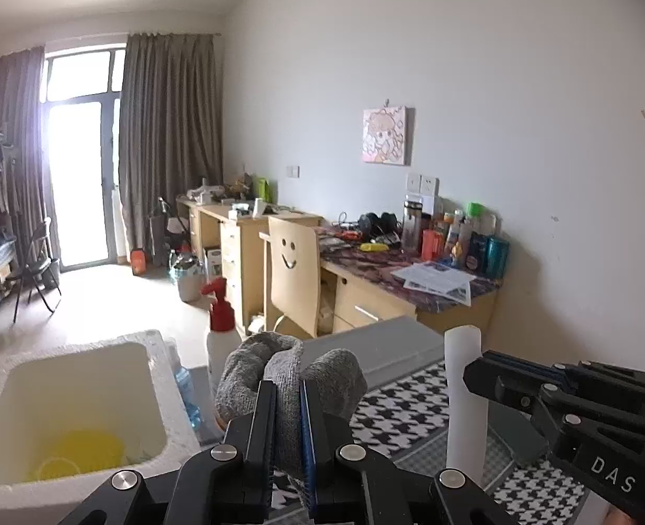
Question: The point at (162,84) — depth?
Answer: approx. 2.95 m

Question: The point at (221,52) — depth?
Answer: approx. 3.20 m

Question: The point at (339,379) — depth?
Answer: approx. 0.14 m

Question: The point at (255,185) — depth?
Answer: approx. 2.79 m

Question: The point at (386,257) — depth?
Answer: approx. 1.21 m

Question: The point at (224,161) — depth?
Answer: approx. 3.51 m

